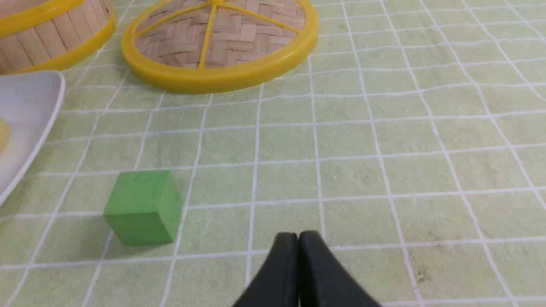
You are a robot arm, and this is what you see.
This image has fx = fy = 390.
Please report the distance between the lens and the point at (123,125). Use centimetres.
35.2 centimetres.
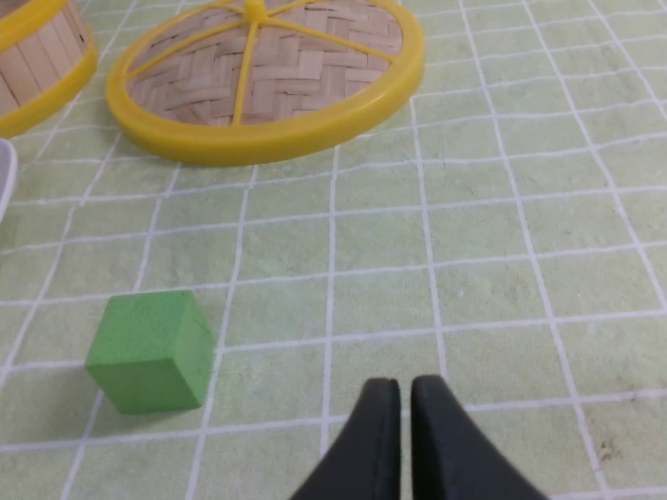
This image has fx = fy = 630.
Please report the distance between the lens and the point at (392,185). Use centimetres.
34.7 centimetres.
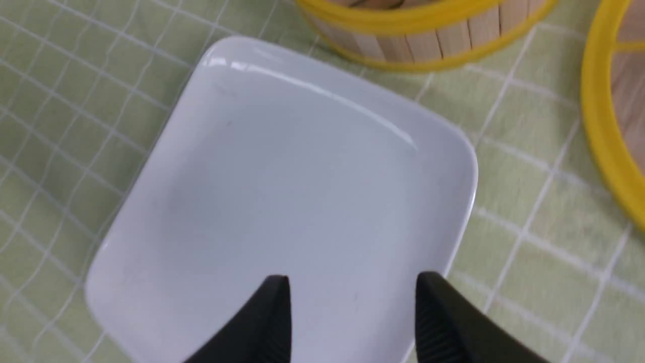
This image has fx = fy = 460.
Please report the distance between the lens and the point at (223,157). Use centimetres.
36.0 centimetres.
